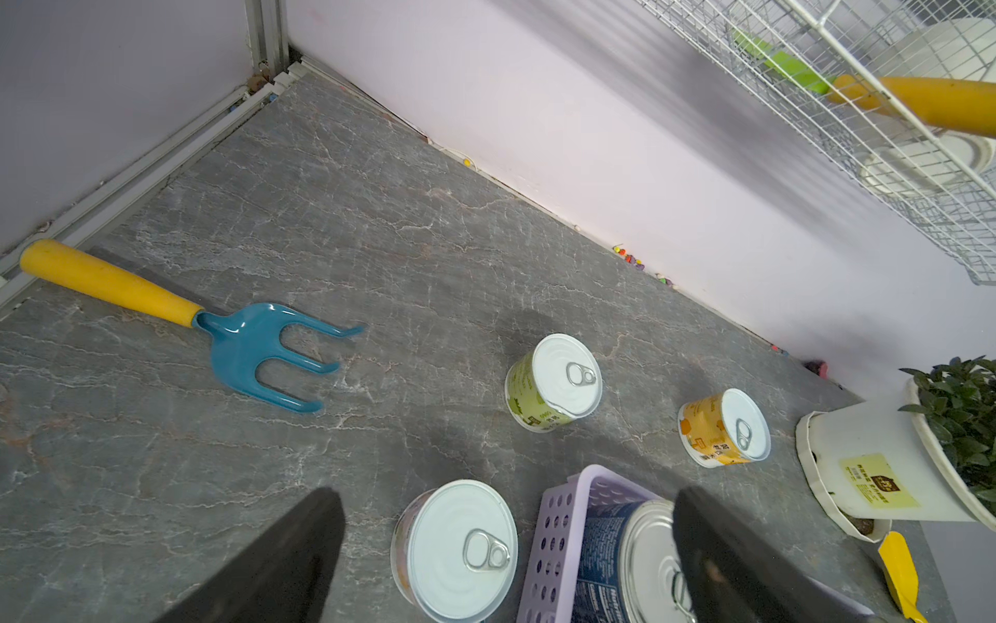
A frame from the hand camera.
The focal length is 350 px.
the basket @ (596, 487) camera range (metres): 0.278
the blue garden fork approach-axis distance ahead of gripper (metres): 0.176
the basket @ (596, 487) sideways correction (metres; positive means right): +0.075
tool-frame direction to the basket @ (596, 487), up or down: down
